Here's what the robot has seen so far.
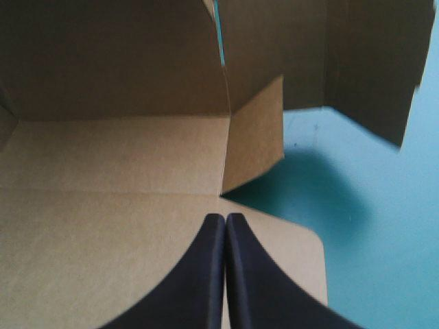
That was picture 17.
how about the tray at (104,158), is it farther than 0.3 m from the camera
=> Yes
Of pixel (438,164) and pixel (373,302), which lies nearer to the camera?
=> Pixel (373,302)
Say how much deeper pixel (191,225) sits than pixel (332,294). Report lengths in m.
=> 0.048 m
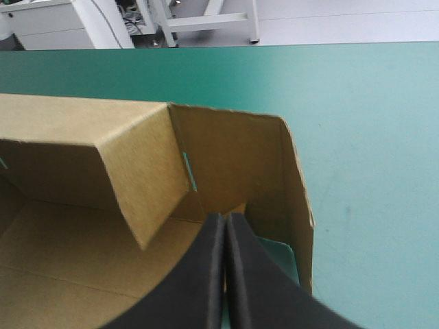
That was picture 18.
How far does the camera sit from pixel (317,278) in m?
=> 0.355 m
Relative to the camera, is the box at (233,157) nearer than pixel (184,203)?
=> Yes
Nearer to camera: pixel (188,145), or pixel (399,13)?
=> Pixel (188,145)
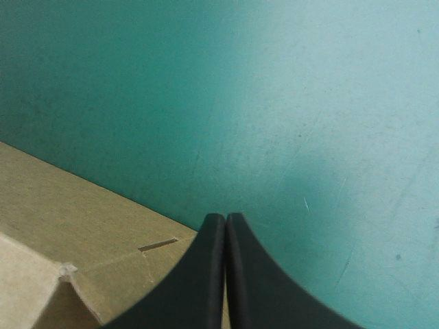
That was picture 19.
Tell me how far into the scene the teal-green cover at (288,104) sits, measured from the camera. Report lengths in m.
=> 0.279 m
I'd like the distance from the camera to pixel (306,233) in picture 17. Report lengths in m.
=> 0.309 m
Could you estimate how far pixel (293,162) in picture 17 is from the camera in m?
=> 0.366 m
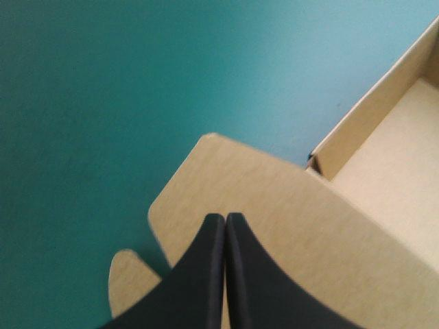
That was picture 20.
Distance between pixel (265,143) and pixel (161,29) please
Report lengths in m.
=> 0.230 m
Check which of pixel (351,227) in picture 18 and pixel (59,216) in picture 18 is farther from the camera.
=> Pixel (59,216) in picture 18
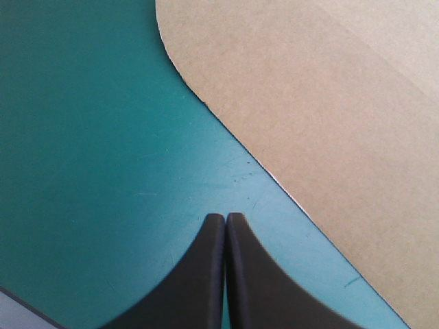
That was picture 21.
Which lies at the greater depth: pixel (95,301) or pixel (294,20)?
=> Pixel (294,20)
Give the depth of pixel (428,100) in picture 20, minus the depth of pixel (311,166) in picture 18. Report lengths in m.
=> -0.061 m
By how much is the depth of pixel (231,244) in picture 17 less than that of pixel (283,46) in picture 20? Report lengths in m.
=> 0.348 m
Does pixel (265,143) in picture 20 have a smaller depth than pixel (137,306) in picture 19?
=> No
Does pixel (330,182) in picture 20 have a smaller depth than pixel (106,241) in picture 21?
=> No
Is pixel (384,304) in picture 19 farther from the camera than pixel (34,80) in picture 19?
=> No
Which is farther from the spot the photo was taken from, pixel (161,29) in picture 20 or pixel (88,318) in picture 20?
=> Pixel (161,29) in picture 20
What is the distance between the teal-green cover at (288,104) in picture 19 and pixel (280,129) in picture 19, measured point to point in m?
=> 0.022 m
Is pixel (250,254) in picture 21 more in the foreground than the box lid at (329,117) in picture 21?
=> Yes
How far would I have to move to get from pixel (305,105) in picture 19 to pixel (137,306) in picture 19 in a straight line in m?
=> 0.235 m
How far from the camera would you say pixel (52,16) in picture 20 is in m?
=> 0.532 m
